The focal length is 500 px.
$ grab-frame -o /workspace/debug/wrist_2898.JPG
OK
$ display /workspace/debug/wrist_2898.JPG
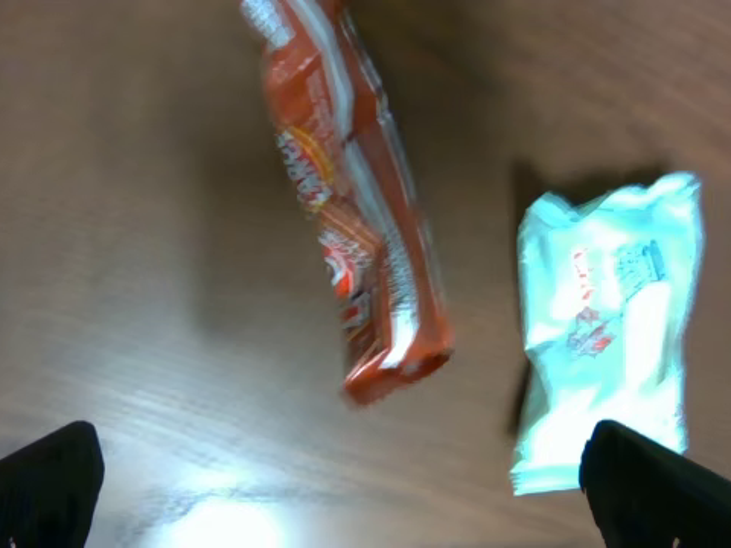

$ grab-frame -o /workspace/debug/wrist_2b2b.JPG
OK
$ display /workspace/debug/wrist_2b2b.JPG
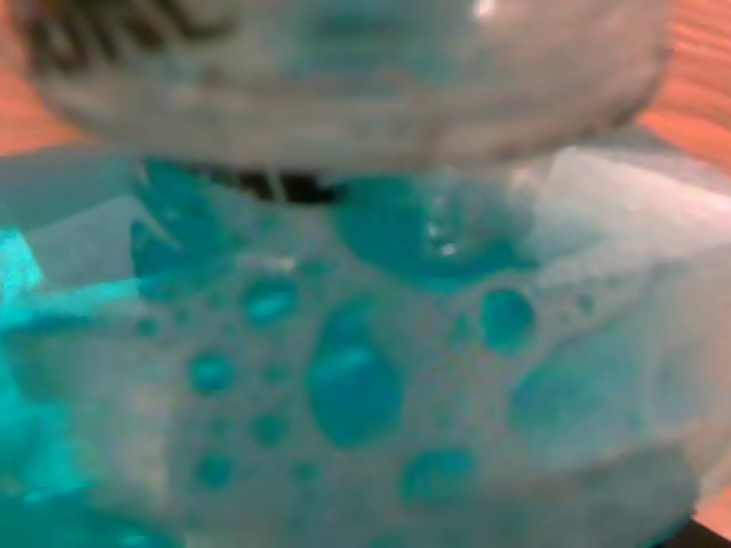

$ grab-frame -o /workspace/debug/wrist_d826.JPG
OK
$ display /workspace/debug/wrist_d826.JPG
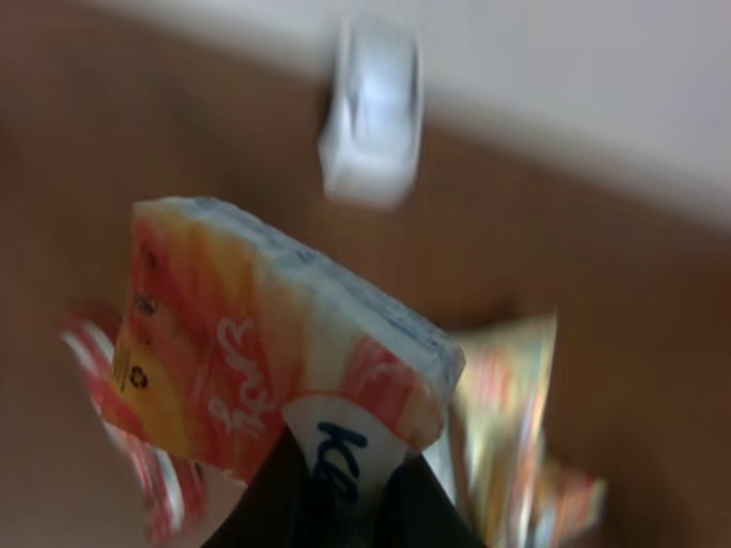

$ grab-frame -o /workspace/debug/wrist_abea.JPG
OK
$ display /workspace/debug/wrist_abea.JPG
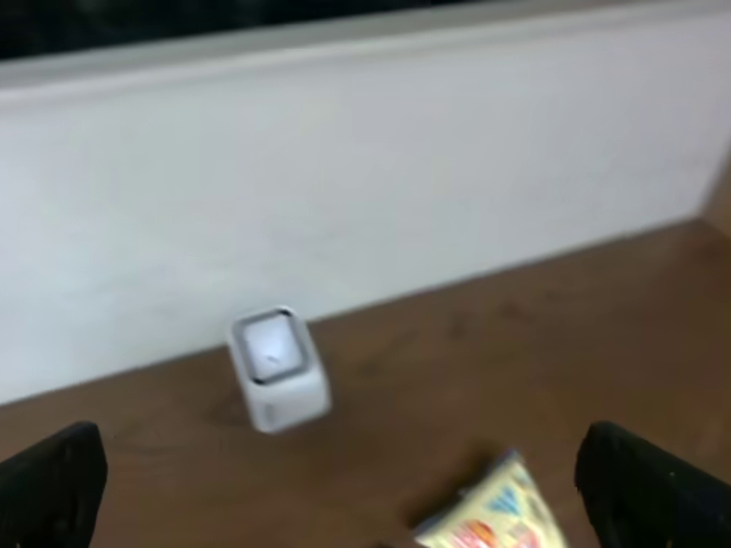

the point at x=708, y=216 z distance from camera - 33.8 inches
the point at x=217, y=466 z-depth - 21.0 inches
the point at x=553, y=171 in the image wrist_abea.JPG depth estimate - 26.9 inches
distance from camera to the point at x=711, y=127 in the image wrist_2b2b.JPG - 8.9 inches
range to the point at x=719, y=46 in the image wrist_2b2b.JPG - 8.8 inches
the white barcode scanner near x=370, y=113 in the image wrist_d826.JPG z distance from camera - 19.4 inches
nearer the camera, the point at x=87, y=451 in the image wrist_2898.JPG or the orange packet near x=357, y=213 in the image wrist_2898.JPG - the point at x=87, y=451 in the image wrist_2898.JPG
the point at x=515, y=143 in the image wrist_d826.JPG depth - 25.4 inches
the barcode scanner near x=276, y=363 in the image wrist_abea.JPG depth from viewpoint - 21.8 inches
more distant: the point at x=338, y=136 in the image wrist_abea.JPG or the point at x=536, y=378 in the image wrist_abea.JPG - the point at x=536, y=378 in the image wrist_abea.JPG
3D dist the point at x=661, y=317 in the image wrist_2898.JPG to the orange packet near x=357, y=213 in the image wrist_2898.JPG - 4.9 inches
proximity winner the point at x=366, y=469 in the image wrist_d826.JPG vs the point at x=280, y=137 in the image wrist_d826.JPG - the point at x=366, y=469 in the image wrist_d826.JPG
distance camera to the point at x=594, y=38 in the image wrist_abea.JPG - 22.5 inches
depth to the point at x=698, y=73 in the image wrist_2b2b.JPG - 8.7 inches
